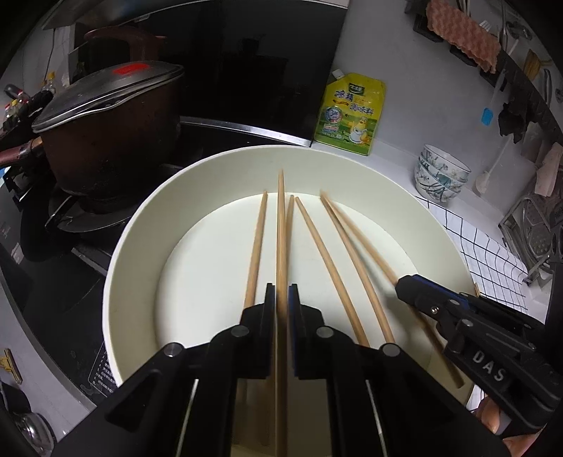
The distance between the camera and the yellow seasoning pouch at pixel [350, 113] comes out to 38 cm.
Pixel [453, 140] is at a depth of 35 cm.
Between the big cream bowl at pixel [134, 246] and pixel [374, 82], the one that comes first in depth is the big cream bowl at pixel [134, 246].
